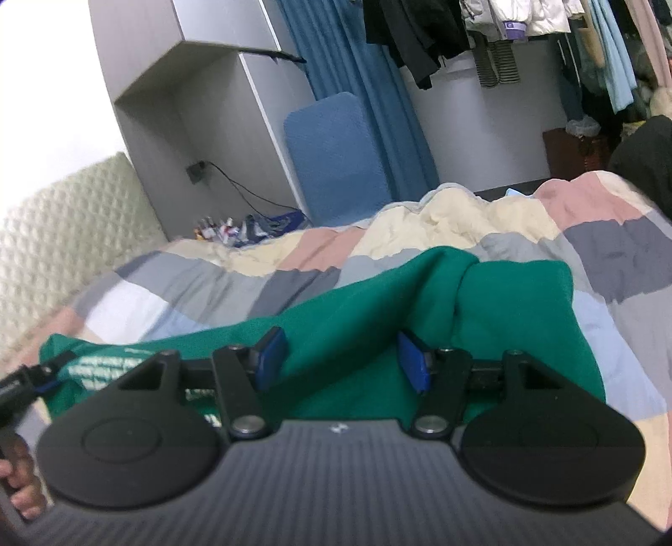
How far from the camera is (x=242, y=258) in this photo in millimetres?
798

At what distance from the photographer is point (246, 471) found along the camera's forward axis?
0.142 feet

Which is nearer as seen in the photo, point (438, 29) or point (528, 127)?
point (438, 29)

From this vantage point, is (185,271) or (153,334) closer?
(153,334)

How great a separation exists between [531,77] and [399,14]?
1.343 metres

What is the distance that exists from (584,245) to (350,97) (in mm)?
1157

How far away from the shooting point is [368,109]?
1.963 metres

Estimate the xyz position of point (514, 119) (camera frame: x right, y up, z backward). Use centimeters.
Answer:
(128.1, 103.3, -183.0)

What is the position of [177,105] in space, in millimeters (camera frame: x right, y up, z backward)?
(-845, 819, -1322)

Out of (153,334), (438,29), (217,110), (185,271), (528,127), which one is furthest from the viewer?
(528,127)

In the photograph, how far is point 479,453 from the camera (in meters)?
0.045

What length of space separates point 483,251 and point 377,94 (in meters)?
1.854

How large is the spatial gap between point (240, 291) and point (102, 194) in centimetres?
75.8

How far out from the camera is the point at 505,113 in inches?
72.01

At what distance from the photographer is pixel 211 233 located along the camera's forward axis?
1402mm

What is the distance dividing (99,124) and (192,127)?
0.529 m

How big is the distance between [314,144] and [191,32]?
29.58 inches

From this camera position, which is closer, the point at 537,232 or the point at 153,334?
the point at 537,232

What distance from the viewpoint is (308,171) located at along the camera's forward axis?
1400 millimetres

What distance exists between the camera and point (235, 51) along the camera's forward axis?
112.9 centimetres

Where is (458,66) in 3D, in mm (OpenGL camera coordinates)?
(838, 1359, -1745)

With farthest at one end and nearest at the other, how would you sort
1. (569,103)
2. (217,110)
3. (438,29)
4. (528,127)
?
(528,127) > (569,103) > (217,110) > (438,29)

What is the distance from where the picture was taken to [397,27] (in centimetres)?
98.8
